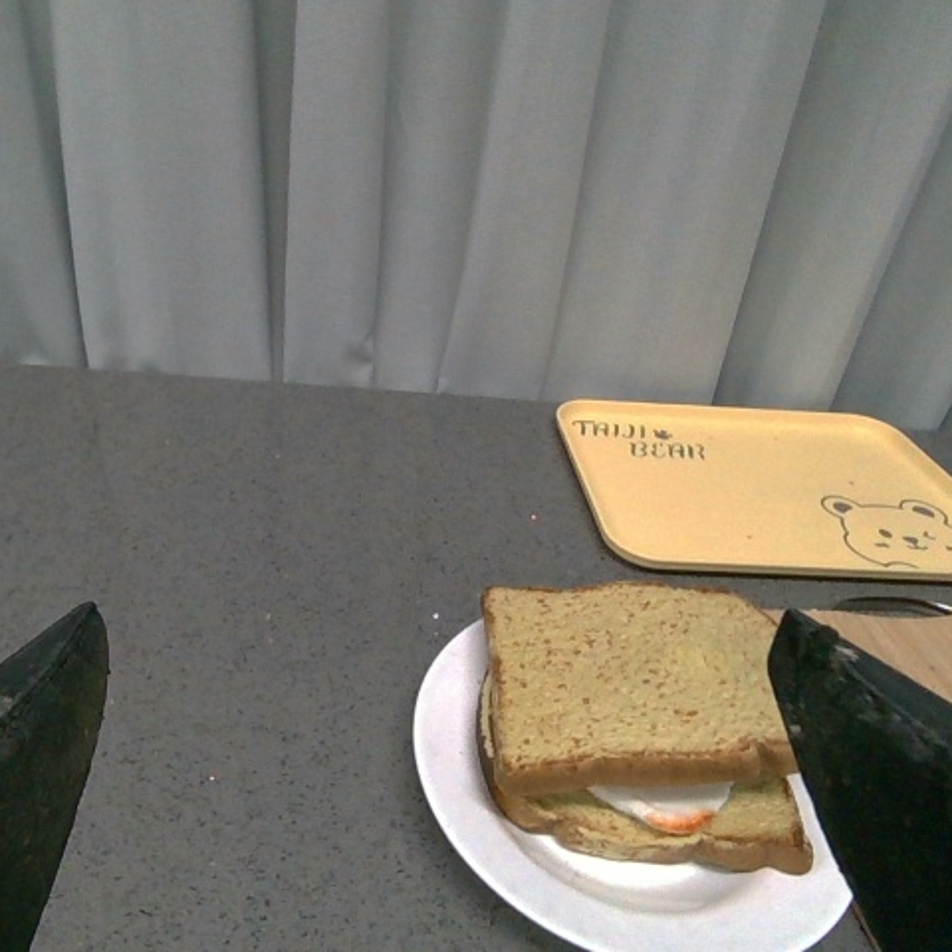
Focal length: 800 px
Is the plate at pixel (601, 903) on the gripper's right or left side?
right

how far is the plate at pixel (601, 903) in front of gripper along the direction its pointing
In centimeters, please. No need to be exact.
11 centimeters

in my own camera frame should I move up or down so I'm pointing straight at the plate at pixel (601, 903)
down

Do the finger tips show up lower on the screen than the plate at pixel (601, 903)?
no

